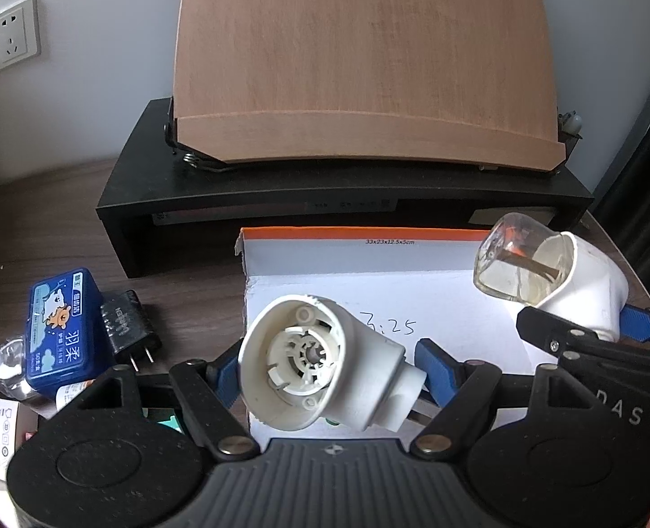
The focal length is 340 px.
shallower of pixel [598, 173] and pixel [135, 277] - Pixel [135, 277]
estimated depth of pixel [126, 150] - 23.1cm
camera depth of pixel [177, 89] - 20.2cm
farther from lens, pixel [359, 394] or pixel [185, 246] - Pixel [185, 246]
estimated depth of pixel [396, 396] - 11.5cm
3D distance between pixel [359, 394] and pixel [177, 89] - 22.9cm
